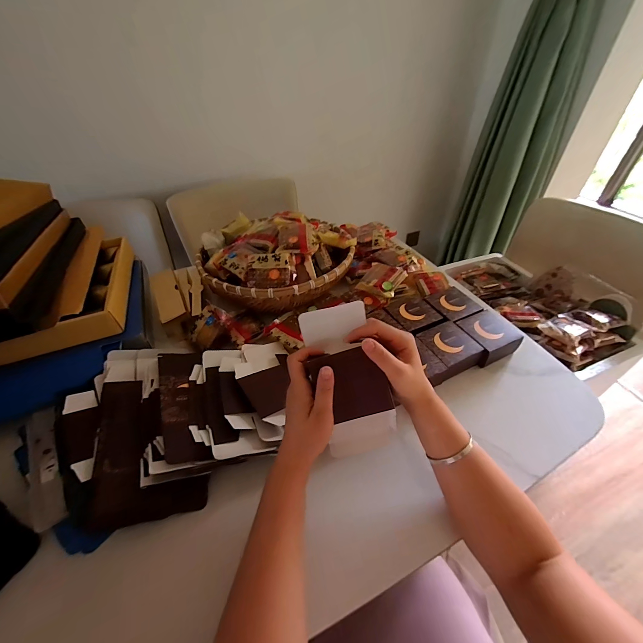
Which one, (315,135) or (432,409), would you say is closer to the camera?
(432,409)

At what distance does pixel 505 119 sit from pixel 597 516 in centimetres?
140.3

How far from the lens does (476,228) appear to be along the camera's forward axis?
1.284m

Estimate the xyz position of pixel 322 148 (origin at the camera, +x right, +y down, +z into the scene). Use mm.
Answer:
(4, -814, 1419)

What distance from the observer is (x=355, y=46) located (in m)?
1.214

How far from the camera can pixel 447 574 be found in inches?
21.51

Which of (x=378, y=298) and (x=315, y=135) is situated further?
(x=315, y=135)

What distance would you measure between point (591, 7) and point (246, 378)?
139.0 cm

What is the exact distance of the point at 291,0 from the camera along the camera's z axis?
110.5 centimetres

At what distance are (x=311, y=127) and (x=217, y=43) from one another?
0.451 meters

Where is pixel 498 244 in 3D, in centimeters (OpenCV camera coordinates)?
(75.3, -32.8, 128.8)

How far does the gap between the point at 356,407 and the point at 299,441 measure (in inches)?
3.10

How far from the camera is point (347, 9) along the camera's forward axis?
1141 mm

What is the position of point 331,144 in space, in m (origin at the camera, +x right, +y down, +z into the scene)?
(0.048, -0.832, 1.414)

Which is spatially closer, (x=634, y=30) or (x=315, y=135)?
(x=634, y=30)

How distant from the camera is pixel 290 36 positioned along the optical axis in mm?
1167

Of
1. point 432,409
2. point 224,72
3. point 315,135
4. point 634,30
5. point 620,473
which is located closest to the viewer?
point 432,409

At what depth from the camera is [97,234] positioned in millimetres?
703

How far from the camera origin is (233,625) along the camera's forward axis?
0.280 metres

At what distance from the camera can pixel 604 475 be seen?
1.061 metres

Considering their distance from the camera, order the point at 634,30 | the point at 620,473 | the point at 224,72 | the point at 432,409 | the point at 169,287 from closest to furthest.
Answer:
1. the point at 432,409
2. the point at 169,287
3. the point at 634,30
4. the point at 620,473
5. the point at 224,72

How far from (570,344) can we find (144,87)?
1580mm

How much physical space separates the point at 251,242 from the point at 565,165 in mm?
1198
